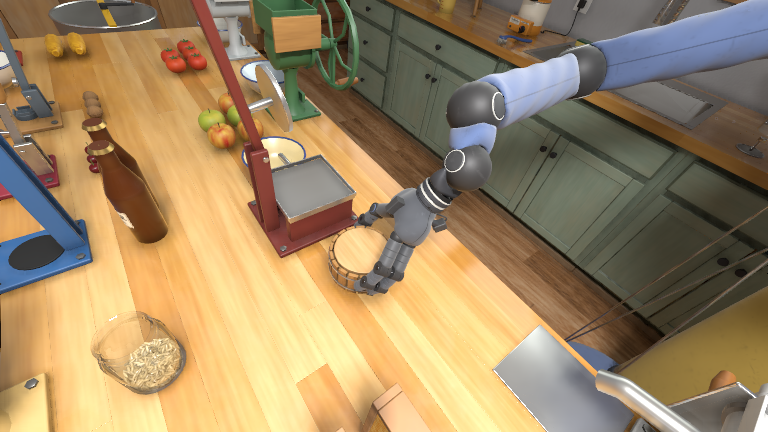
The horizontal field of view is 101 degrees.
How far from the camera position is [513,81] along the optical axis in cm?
51.4

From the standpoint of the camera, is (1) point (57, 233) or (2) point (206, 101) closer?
(1) point (57, 233)

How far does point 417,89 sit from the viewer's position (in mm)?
2242

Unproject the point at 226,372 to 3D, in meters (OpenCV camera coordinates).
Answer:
(-0.247, 0.246, 0.500)

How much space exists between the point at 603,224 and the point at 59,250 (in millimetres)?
1934

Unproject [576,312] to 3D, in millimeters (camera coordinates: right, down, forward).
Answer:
(1013, 508, 1675)

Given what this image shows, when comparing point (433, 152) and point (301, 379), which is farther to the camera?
point (433, 152)

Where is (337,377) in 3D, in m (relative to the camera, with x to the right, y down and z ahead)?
(-0.075, 0.262, 0.516)

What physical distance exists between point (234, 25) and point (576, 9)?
1.868 meters

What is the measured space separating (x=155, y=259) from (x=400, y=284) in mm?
482

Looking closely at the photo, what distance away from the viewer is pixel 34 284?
0.555m

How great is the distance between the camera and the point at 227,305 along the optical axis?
0.574m

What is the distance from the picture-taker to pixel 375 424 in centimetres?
36.7

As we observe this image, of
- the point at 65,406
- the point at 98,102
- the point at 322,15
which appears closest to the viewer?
the point at 65,406

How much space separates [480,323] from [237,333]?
442mm

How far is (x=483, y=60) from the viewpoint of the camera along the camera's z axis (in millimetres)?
1748

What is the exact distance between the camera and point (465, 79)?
1900mm

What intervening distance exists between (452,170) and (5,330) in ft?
2.432

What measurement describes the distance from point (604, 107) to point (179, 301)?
1.651 m

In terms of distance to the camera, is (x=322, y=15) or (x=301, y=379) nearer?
(x=301, y=379)

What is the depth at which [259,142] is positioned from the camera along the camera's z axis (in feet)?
1.780

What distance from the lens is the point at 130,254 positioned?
2.029 feet

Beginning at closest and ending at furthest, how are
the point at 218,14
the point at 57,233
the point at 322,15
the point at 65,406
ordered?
the point at 65,406, the point at 57,233, the point at 218,14, the point at 322,15
